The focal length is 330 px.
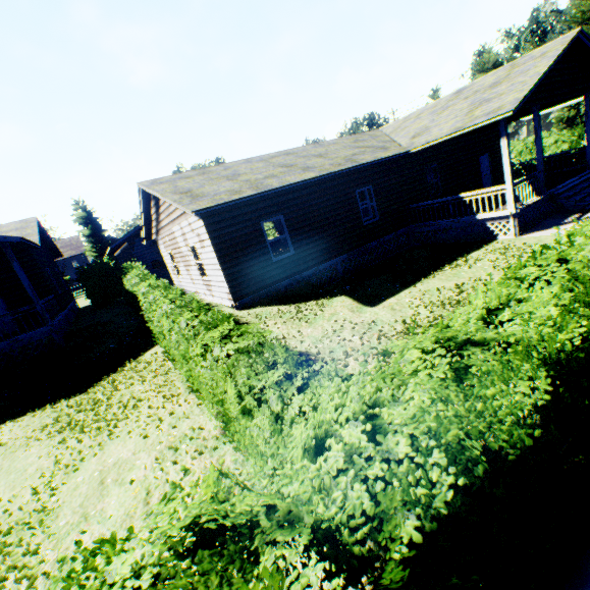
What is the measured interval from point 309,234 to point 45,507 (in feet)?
37.1

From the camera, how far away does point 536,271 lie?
4.09 m

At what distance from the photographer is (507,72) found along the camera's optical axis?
556 inches

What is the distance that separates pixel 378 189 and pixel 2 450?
15.9 metres

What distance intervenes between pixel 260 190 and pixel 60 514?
9728mm

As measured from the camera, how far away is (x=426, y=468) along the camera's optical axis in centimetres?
205

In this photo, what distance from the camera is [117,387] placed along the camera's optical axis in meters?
9.05

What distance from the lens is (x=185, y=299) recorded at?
377 inches

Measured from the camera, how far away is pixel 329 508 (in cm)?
197

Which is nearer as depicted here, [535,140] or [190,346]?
[190,346]

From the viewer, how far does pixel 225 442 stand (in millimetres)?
5539

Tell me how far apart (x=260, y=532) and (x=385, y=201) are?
51.3 feet

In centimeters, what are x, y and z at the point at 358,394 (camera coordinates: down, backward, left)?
(94, -303, -60)

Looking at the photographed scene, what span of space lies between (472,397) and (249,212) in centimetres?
1106

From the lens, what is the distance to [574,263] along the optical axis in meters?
4.22

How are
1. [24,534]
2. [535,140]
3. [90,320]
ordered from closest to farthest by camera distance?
[24,534]
[535,140]
[90,320]

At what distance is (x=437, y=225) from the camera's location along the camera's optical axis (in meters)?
15.4

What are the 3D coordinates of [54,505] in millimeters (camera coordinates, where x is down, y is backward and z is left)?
(3738, -5732, 4252)

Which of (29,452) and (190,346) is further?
(29,452)

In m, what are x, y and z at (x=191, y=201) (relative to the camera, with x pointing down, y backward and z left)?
(-3.10, -11.02, 3.44)

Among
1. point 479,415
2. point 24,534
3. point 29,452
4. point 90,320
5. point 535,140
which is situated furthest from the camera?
point 90,320

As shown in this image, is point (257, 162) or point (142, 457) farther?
point (257, 162)

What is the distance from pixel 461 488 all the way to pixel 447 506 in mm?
258
